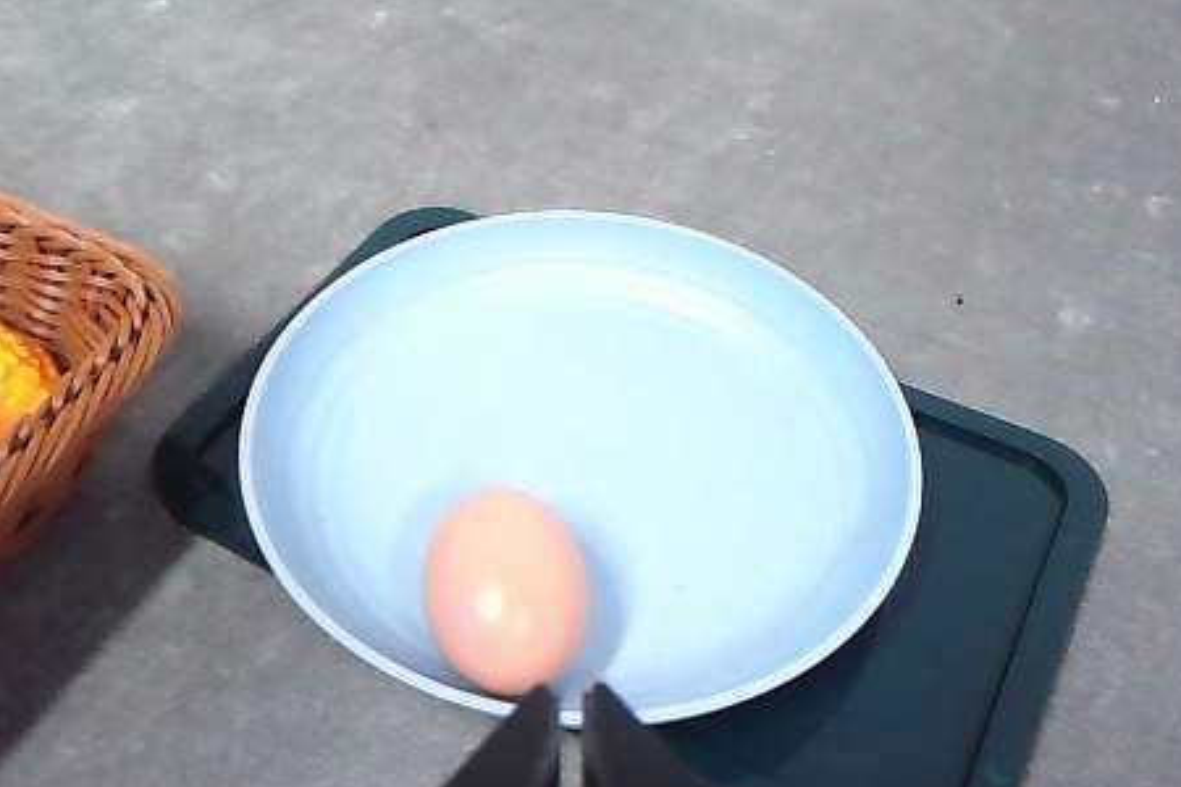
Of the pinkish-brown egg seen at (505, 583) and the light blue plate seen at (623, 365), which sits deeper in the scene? My answer is the light blue plate.
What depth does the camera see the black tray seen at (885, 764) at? 315 millimetres from the camera.
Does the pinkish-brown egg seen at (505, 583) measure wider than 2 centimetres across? Yes.
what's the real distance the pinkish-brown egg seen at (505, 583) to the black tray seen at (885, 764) Somewhere around 113 millimetres.
